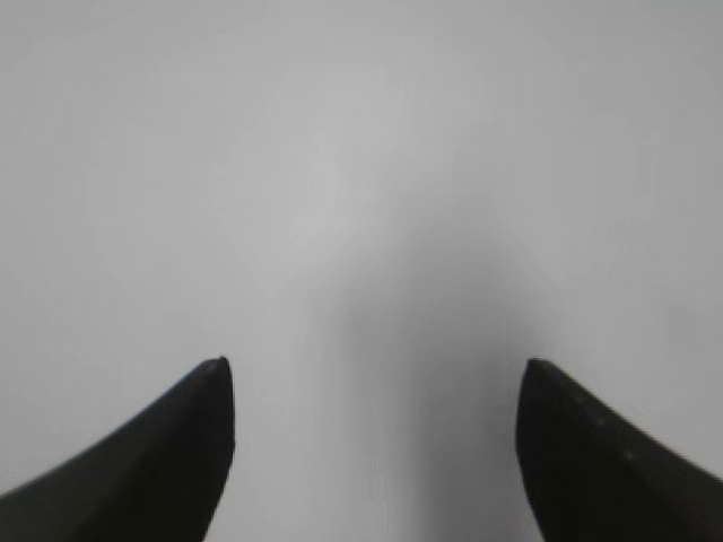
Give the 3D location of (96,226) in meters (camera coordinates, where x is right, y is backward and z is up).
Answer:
(-0.160, -0.332, 0.017)

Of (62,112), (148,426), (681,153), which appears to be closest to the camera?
(148,426)

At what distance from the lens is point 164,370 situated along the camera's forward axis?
334 millimetres

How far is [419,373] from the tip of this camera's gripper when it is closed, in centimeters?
21.0

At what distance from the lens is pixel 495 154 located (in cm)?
31.6

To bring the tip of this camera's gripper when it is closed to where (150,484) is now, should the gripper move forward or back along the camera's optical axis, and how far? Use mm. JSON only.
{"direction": "back", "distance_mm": 40}

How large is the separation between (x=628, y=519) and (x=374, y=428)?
0.26 meters

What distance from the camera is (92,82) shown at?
329 millimetres

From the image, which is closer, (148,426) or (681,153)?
(148,426)

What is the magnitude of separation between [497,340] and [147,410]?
0.25 metres

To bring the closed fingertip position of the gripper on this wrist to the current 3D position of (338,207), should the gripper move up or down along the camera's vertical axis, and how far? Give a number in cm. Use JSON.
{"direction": "up", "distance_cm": 6.0}

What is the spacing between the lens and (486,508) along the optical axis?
1.067 ft

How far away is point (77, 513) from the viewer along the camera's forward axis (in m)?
0.07

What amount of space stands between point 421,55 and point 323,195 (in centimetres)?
9.7

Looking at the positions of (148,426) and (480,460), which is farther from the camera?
(480,460)

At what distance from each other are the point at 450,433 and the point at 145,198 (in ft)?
0.74

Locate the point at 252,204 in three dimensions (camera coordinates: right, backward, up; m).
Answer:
(-0.066, -0.326, 0.030)

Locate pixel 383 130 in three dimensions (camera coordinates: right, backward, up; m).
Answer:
(0.011, -0.320, 0.072)

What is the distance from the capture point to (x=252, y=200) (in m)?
0.33

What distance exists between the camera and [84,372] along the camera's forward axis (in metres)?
0.34

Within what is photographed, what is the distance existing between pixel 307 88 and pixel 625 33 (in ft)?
0.59

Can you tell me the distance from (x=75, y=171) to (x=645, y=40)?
33.5 cm

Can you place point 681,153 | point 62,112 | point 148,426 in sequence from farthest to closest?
1. point 62,112
2. point 681,153
3. point 148,426

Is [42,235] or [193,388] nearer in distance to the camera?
[193,388]

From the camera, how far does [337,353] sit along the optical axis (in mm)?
327

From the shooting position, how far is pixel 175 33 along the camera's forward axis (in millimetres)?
324

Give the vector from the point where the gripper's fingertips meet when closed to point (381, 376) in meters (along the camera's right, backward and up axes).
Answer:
(0.007, -0.206, -0.039)
